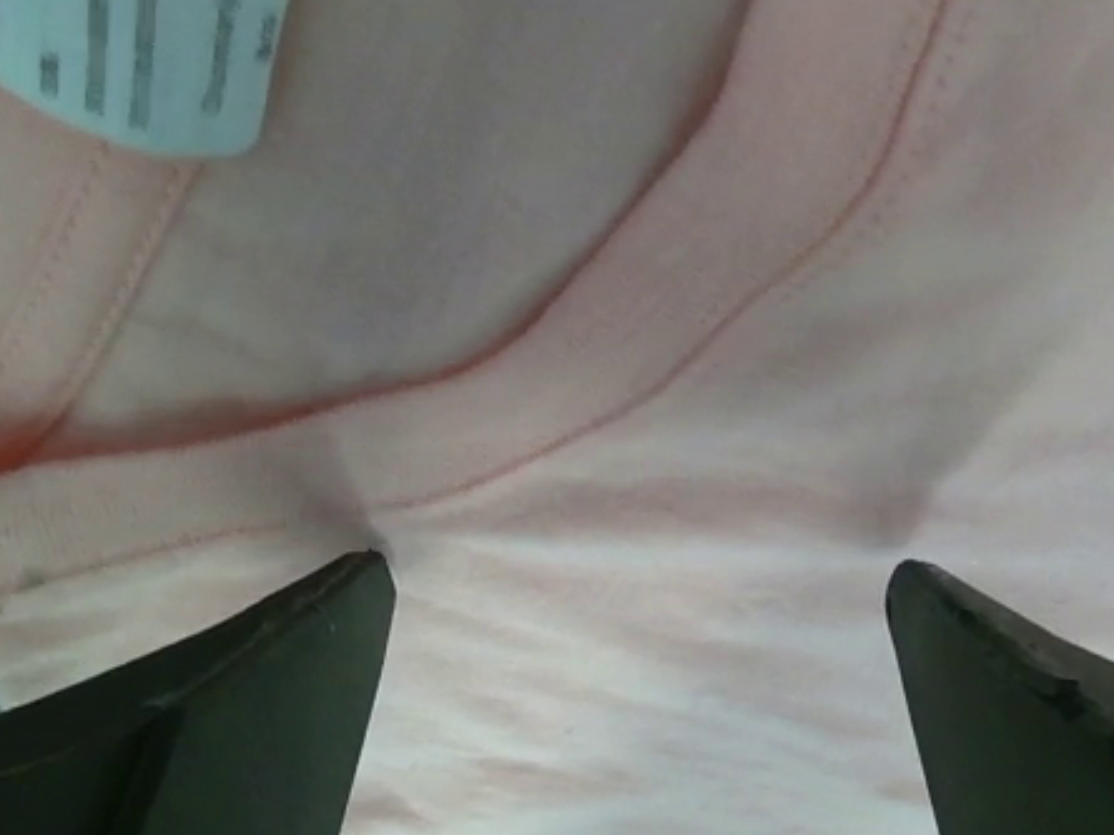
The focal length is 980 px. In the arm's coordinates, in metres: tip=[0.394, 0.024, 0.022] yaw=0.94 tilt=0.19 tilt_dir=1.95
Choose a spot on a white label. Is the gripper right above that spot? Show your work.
White label: at (121, 3)
Spot straight below the gripper: (632, 531)
Gap right in the picture ≈ -0.052 m
Gap up in the picture ≈ 0.082 m
Picture right, in the arm's axes = (cos(yaw), sin(yaw)) = (cos(0.94), sin(0.94)) = (0.590, 0.808)
Picture up, in the arm's axes = (-sin(yaw), cos(yaw)) = (-0.808, 0.590)
Move = gap right × picture right + gap up × picture up = -0.052 × (0.590, 0.808) + 0.082 × (-0.808, 0.590) = (-0.097, 0.006) m
Goal = tip + move = (0.394, 0.024) + (-0.097, 0.006) = (0.297, 0.030) m
Length of the move = √((-0.097)² + 0.006²) = 0.097 m
Lined up (within 0.02 m)? 0.097 ≥ 0.02, so no
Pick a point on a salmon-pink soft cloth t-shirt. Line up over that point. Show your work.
Salmon-pink soft cloth t-shirt: at (1029, 274)
Spot straight below the gripper: (632, 531)
Gap right in the picture ≈ 0.052 m
Gap up in the picture ≈ 0.046 m
Picture right, in the arm's axes = (cos(yaw), sin(yaw)) = (cos(0.94), sin(0.94)) = (0.590, 0.808)
Picture up, in the arm's axes = (-sin(yaw), cos(yaw)) = (-0.808, 0.590)
Move = gap right × picture right + gap up × picture up = 0.052 × (0.590, 0.808) + 0.046 × (-0.808, 0.590) = (-0.006, 0.069) m
Goal = tip + move = (0.394, 0.024) + (-0.006, 0.069) = (0.388, 0.093) m
Length of the move = √((-0.006)² + 0.069²) = 0.069 m
Already lined up (within 0.02 m)? 0.069 ≥ 0.02, so no
